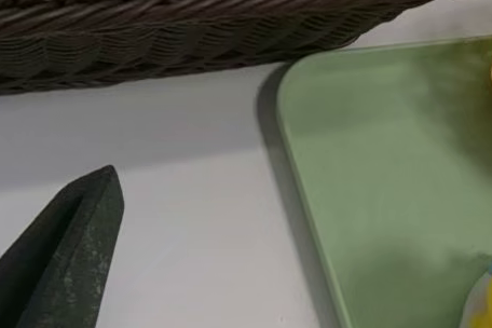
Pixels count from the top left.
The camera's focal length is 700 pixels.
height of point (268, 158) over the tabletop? 0.0 inches
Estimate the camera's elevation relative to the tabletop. 11.9 inches
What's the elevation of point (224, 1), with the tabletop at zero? 4.0 inches
